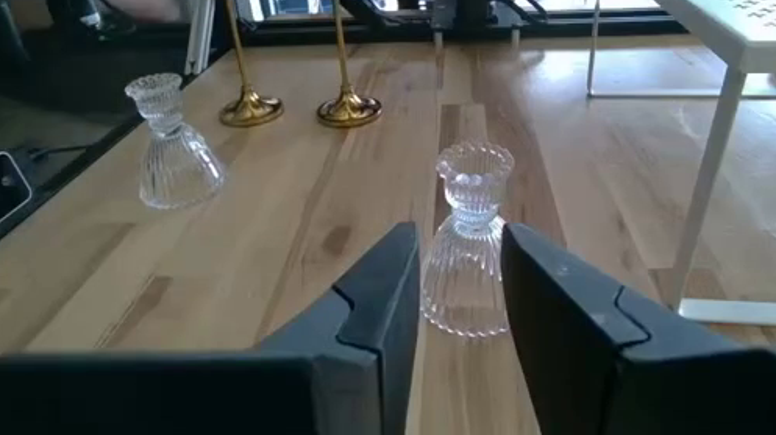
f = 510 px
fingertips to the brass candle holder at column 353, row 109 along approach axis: 40 cm
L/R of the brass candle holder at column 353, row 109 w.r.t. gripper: left
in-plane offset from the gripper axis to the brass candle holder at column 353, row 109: 8 cm to the left and 8 cm down
